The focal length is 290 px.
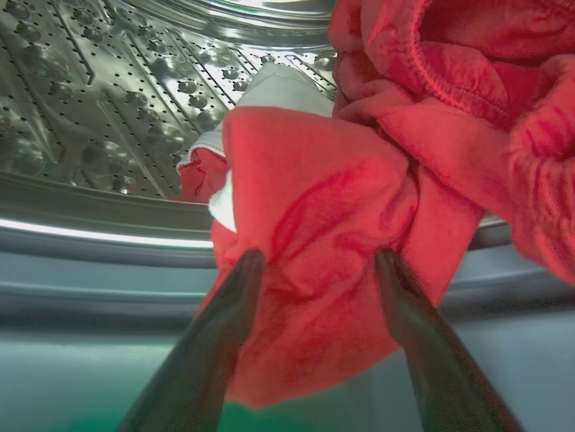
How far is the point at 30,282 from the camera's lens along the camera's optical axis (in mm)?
117

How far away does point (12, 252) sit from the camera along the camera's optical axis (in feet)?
0.395

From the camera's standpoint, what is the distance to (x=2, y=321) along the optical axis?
0.108 metres

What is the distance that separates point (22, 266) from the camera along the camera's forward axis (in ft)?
0.392

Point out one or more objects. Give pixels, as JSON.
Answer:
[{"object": "steel drum", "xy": [56, 90]}, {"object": "grey gasket", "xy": [56, 282]}]

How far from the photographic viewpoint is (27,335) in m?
0.109

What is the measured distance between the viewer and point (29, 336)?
0.109 metres

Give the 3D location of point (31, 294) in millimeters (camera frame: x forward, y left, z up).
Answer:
(116, 96, -30)

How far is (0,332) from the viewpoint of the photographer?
0.106 metres

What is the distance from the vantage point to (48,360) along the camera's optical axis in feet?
0.353
